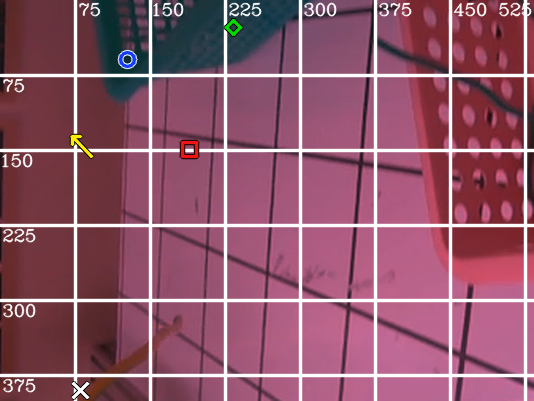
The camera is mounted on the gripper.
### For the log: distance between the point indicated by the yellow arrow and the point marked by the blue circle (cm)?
32.1

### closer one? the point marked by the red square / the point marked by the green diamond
point marked by the green diamond

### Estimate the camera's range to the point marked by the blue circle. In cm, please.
50.4

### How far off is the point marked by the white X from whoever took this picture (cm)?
85.9

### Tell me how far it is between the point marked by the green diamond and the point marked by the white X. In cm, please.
60.4

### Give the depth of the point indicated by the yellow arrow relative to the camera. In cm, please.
79.7

